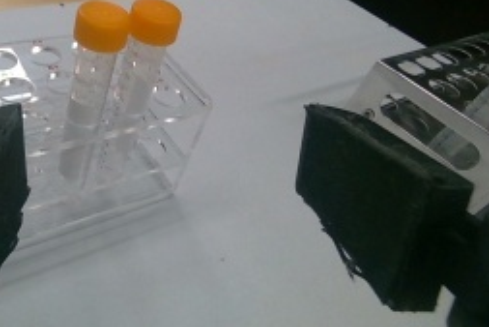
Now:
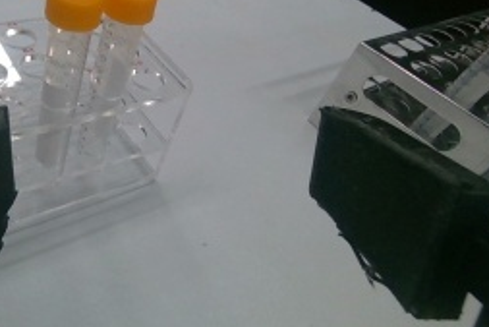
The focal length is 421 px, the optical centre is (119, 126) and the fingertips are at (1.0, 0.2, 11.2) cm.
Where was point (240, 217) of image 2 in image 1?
[257, 233]
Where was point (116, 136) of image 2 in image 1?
[137, 151]
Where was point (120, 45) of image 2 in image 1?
[142, 63]
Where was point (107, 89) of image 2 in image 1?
[129, 106]
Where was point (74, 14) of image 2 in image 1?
[102, 36]
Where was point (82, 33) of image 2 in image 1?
[108, 54]
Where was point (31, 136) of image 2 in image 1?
[56, 151]
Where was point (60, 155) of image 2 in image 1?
[83, 170]
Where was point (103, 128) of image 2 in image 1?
[124, 144]
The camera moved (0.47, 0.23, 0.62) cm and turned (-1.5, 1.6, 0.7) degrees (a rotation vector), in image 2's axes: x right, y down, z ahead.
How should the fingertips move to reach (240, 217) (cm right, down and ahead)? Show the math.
In image 1: (257, 233)
Lens distortion: small
With the camera's turn undone = (257, 233) rotated by (1.5, -1.6, -0.7) degrees = (244, 219)
Disparity in x = 244 − 240 = 4 px, too small to triangulate
Depth ≈ 24.7 cm
Right of the camera = (x − centre x) × depth ÷ focal length = (240 − 119) × 24.7 ÷ 421 = 7.1 cm
Down from the camera = (y − centre y) × depth ÷ focal length = (217 − 126) × 24.7 ÷ 421 = 5.3 cm
From the fingertips = (right, down, depth) − fingertips = (7.1, 5.3, 24.7) − (1.0, 0.2, 11.2) = (6.1, 5.1, 13.5) cm
Between the fingers? no
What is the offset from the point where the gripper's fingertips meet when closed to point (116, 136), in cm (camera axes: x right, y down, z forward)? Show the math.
In image 1: (137, 151)
Lens distortion: small
With the camera's turn undone = (137, 151) rotated by (1.5, -1.6, -0.7) degrees = (125, 140)
Disparity in x = 125 − 116 = 9 px, too small to triangulate
Depth ≈ 24.0 cm
Right of the camera = (x − centre x) × depth ÷ focal length = (116 − 119) × 24.0 ÷ 421 = -0.2 cm
Down from the camera = (y − centre y) × depth ÷ focal length = (136 − 126) × 24.0 ÷ 421 = 0.6 cm
From the fingertips = (right, down, depth) − fingertips = (-0.2, 0.6, 24.0) − (1.0, 0.2, 11.2) = (-1.2, 0.4, 12.8) cm
Between the fingers? no
